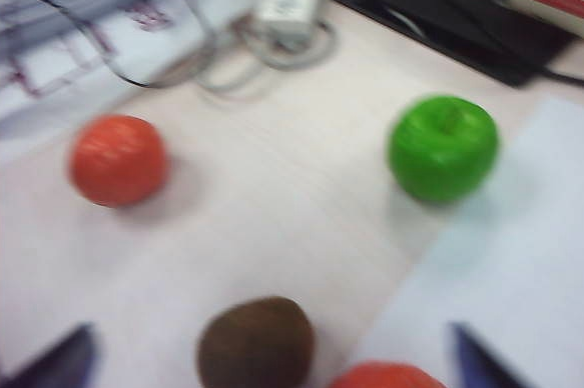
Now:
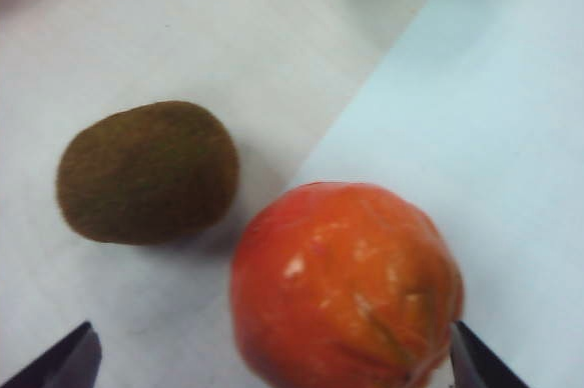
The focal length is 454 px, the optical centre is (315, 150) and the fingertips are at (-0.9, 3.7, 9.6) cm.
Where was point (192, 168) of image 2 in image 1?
[288, 346]
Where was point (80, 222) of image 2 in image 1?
[212, 380]
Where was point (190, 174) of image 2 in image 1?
[287, 350]
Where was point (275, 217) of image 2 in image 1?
[346, 383]
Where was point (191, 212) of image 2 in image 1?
[286, 378]
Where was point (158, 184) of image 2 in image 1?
[266, 357]
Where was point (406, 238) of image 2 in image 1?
out of view
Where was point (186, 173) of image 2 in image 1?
[284, 350]
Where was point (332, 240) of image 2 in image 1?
out of view
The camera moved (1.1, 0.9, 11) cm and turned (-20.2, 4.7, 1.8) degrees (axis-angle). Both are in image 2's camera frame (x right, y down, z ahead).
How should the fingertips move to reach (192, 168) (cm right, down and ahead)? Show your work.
Match in image 1: (288, 346)
Lens distortion: small
Corrected for the turn = (288, 346) rotated by (20.2, -4.7, -1.8) degrees = (257, 177)
Shift in x = 257 - 192 = 65 px
Pixels from centre = 257 - 315 = -58 px
Depth = (focal length * move right - pixels from centre * move ahead) / shift = (454 * 1.1 - (-58) * 11) / 65 = (499.4 - (-638)) / 65 = 1137.4 / 65 = 17.5 cm
Right of the camera = (x - centre x) * depth / focal length = (192 - 315) * 17.5 / 454 = -4.7 cm
Down from the camera = (y - centre y) * depth / focal length = (168 - 150) * 17.5 / 454 = 0.7 cm
Offset = (right, down, depth) - fingertips = (-4.7, 0.7, 17.5) - (-0.9, 3.7, 9.6) = (-3.8, -3.0, 7.9) cm
If I closed now, would that point be between the fingertips? no
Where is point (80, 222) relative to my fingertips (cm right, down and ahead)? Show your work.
Match in image 1: (212, 380)
Lens distortion: small
Corrected for the turn = (212, 380) rotated by (20.2, -4.7, -1.8) degrees = (189, 209)
Shift in x = 189 - 80 = 109 px
Pixels from centre = 189 - 315 = -126 px
Depth = (focal length * move right - pixels from centre * move ahead) / shift = (454 * 1.1 - (-126) * 11) / 109 = (499.4 - (-1386)) / 109 = 1885.4 / 109 = 17.3 cm
Right of the camera = (x - centre x) * depth / focal length = (80 - 315) * 17.3 / 454 = -9.0 cm
Down from the camera = (y - centre y) * depth / focal length = (222 - 150) * 17.3 / 454 = 2.7 cm
Offset = (right, down, depth) - fingertips = (-9.0, 2.7, 17.3) - (-0.9, 3.7, 9.6) = (-8.1, -1.0, 7.7) cm
If I closed now, would that point be between the fingertips? no
